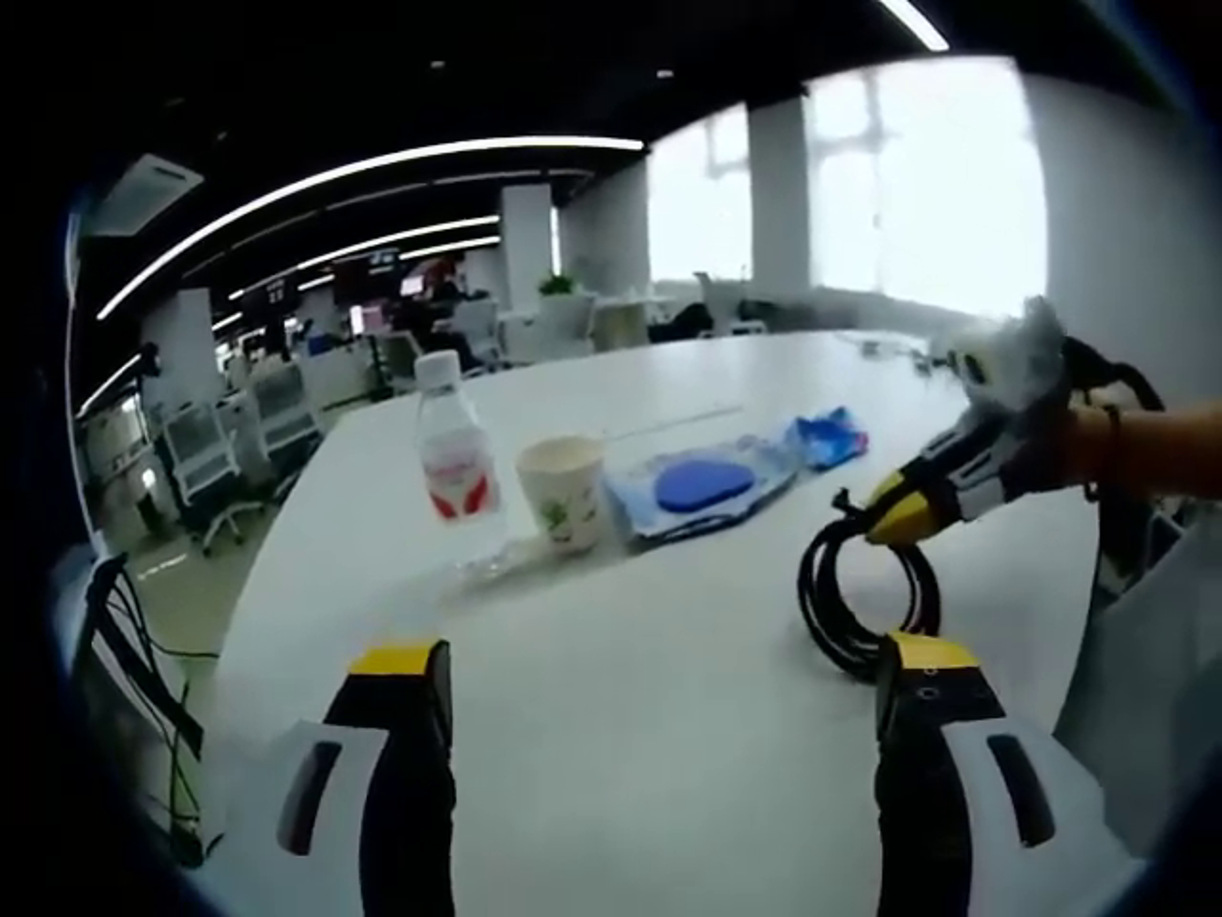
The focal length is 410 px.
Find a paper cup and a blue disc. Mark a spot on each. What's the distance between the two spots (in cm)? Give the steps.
Paper cup: pixel (562, 501), depth: about 30.1 cm
Blue disc: pixel (694, 486), depth: about 39.8 cm
Difference in the image plane: about 11.0 cm
Depth difference = 39.8 - 30.1 = 9.7 cm
Total distance = sqrt(difference in the image plane^2 + depth difference^2) = sqrt(11.0^2 + 9.7^2) = 14.7 cm
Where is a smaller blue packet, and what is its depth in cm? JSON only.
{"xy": [829, 438], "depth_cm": 49.1}
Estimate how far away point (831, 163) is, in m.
2.04
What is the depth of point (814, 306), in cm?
261.6
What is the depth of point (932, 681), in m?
0.07
